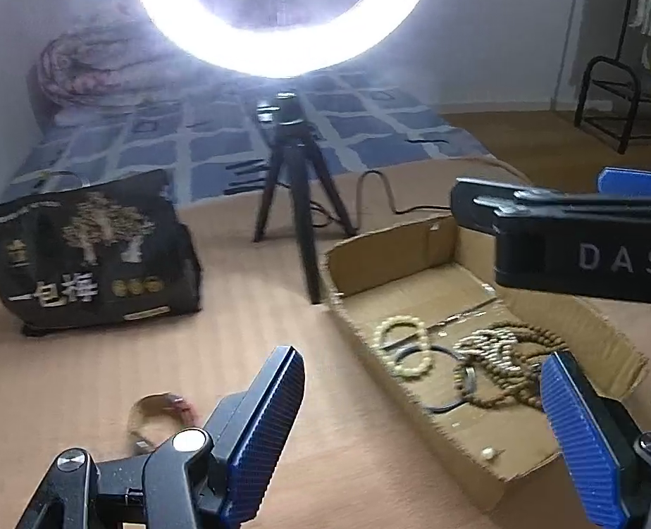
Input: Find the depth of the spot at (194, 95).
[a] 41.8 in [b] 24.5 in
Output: a
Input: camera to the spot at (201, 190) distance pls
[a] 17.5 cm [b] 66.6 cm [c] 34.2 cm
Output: b
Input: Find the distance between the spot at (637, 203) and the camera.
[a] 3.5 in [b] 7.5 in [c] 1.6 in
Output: a
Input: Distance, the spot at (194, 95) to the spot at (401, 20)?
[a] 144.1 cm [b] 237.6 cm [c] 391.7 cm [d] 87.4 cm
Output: d
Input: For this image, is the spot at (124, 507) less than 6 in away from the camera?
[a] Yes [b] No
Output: a
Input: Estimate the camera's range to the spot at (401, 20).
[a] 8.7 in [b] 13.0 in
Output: b
